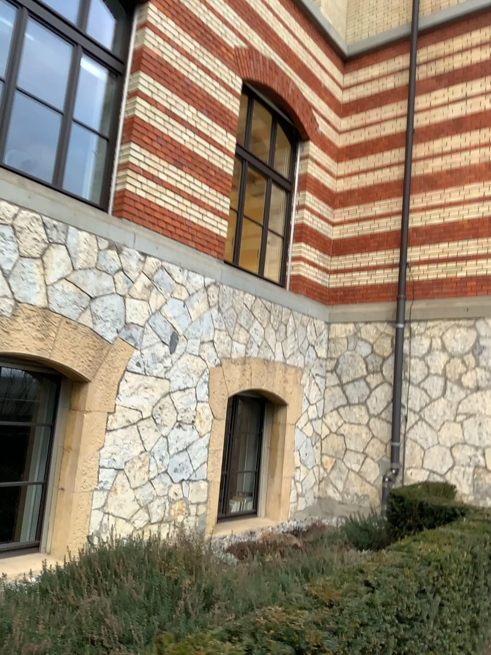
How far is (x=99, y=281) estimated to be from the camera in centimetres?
492

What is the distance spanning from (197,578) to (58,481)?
2.16 meters

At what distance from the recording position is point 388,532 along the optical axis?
4.78 meters

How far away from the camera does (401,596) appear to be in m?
2.28

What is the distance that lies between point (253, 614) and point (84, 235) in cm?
371

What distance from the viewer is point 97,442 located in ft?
15.9

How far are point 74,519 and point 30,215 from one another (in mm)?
2624

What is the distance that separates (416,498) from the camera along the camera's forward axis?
15.6ft

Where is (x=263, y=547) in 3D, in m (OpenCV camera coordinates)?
(0.16, 1.86, 4.45)

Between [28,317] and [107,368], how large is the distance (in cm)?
89

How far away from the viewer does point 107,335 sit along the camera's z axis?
4.97m

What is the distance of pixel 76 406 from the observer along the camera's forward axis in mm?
4898

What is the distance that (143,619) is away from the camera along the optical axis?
8.73 feet

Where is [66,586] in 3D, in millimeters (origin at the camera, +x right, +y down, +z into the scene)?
(-1005, 1498, 3055)

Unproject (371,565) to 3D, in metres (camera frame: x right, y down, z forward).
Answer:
(0.57, 1.10, 2.44)

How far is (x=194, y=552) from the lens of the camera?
11.3ft
